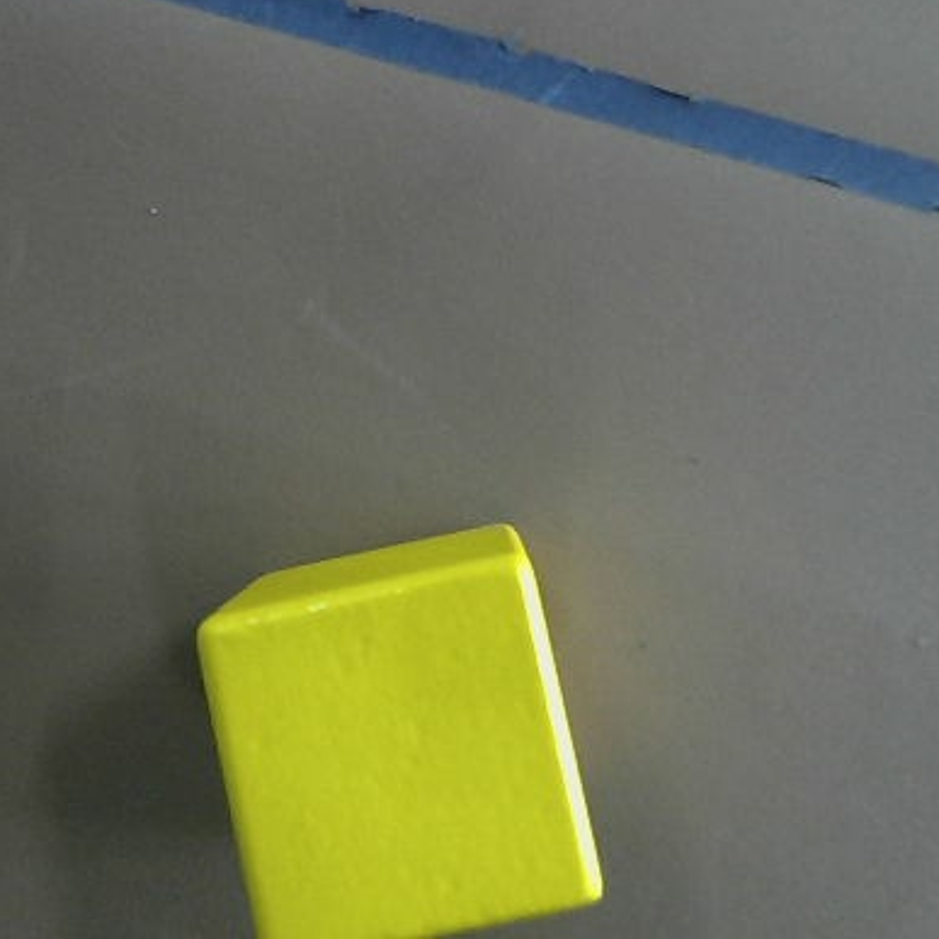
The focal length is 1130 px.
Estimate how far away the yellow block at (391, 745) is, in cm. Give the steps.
True size ≈ 4.9 cm
Opposite edges: (227, 780), (562, 710)
Size in the image = √((562 - 227)² + (780 - 710)²) = 342 px
Distance = focal length × true size / size in the image = 1130 × 4.9 / 342 = 16.2 cm
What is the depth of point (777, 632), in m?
0.209
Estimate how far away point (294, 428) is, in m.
0.213
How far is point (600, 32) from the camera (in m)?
0.216
